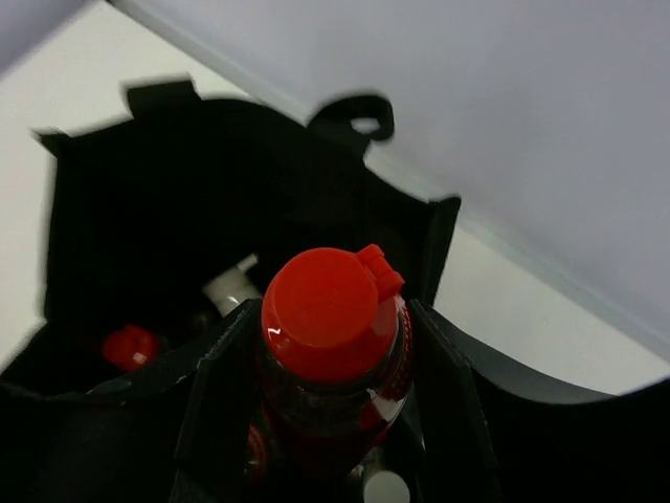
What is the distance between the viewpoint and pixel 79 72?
1.886 ft

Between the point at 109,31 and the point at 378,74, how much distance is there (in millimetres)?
445

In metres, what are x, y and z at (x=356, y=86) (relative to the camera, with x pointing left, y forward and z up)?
(-0.019, 0.454, 0.188)

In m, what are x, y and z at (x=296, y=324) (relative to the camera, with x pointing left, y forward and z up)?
(0.011, 0.102, -0.017)

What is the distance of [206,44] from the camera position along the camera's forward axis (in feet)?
1.918

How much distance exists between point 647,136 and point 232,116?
11.21 inches

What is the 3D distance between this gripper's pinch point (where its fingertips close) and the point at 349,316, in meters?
0.047

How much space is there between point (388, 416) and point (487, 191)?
1.257 ft

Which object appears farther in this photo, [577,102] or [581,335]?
[581,335]

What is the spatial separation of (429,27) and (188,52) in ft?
1.314

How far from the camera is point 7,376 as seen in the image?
195 millimetres

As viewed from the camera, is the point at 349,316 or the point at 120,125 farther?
the point at 120,125

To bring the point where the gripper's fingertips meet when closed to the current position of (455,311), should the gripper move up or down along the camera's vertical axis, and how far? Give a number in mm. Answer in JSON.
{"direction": "down", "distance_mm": 44}

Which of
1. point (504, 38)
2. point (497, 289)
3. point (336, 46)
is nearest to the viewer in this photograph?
point (504, 38)

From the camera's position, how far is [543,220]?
0.432 m

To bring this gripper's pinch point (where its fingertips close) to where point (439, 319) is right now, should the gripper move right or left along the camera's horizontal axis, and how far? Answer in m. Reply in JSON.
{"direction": "right", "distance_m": 0.031}

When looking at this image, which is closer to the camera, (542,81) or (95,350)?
(95,350)

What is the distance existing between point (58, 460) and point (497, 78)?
365 mm

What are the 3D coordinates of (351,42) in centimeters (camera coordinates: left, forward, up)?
(-1.2, 40.2, 21.0)

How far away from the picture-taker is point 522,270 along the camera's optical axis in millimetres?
480

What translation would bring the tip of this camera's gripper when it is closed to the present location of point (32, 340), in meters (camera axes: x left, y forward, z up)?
(0.155, 0.058, -0.024)

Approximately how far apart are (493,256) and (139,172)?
1.287 feet

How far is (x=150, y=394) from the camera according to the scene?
0.221ft

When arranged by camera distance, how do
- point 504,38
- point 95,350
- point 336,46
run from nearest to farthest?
point 95,350, point 504,38, point 336,46

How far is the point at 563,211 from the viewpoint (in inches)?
15.89

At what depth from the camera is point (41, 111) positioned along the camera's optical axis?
555 mm

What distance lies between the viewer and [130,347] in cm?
27.3
